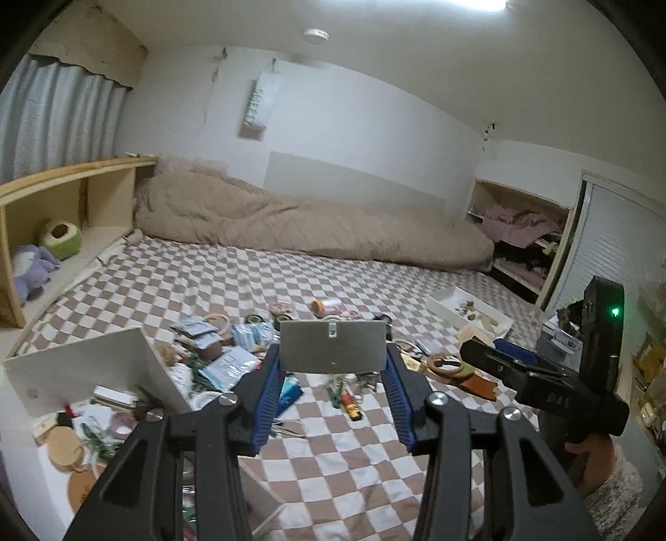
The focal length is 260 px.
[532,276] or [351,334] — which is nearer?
[351,334]

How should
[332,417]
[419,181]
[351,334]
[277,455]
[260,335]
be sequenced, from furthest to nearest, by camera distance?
1. [419,181]
2. [260,335]
3. [332,417]
4. [277,455]
5. [351,334]

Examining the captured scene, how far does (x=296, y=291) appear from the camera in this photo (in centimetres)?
77.6

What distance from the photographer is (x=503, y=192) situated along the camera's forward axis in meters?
1.469

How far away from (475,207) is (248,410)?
199.5cm

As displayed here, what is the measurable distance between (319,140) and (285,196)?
375 millimetres

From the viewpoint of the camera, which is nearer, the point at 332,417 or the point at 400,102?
the point at 332,417

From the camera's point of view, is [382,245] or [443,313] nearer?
[443,313]

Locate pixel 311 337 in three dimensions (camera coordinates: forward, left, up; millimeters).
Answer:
(105, 8, -22)

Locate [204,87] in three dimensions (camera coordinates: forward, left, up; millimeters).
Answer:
(866, 624, 982)

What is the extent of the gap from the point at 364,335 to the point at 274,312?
0.561 m

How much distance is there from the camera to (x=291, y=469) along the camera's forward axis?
11.38 inches

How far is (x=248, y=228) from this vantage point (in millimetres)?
988

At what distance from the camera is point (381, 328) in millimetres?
105

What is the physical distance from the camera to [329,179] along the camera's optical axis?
129.5 centimetres

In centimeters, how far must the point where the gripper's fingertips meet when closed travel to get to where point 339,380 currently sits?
38.8

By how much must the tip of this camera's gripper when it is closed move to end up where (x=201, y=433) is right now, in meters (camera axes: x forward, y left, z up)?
(-0.074, 0.036, -0.007)

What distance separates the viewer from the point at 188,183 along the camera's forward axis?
86.7 centimetres

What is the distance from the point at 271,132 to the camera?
1095mm

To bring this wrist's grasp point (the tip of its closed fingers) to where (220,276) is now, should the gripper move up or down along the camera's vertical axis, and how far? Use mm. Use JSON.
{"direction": "up", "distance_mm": 64}

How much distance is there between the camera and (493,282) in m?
1.337

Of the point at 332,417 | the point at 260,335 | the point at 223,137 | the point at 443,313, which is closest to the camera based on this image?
the point at 332,417

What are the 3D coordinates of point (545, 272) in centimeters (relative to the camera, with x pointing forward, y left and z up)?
(116.1, -132.6, 8.2)

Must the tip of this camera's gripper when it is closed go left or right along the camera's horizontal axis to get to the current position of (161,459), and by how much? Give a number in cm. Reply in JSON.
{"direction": "left", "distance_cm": 4.6}

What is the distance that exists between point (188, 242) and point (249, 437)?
99.4cm

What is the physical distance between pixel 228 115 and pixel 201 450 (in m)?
1.369

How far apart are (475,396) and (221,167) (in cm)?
132.4
